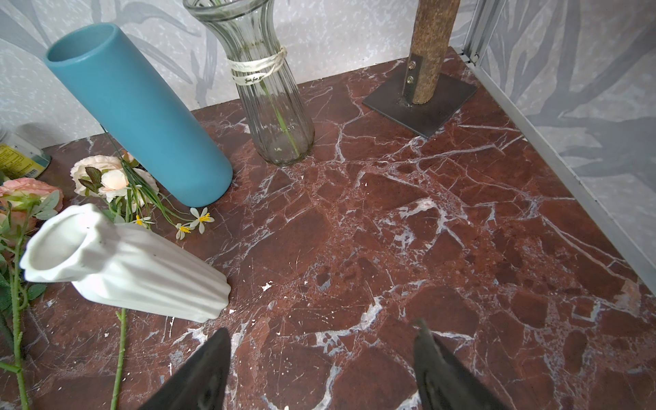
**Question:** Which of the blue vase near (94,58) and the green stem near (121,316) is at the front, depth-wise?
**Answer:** The blue vase.

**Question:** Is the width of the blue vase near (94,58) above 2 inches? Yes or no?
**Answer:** Yes.

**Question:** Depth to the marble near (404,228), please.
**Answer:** 31.0 centimeters.

